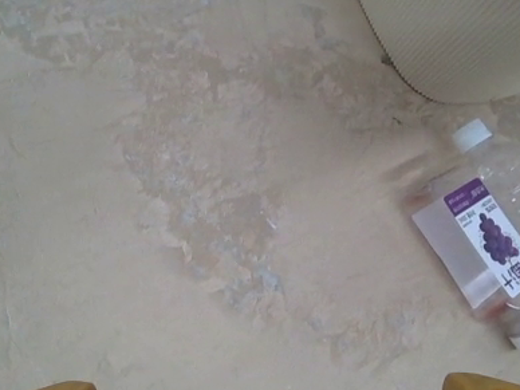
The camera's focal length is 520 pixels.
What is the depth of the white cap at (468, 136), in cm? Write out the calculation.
Actual size ≈ 2.9 cm
Opposite edges: (456, 144), (486, 126)
Size in pixels = √((486 - 456)² + (144 - 126)²) = 35 px
Distance = focal length × actual size / size in pixels = 520 × 2.9 / 35 = 43.1 cm
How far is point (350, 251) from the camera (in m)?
0.407
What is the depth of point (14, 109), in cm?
34.9
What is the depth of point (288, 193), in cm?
40.7
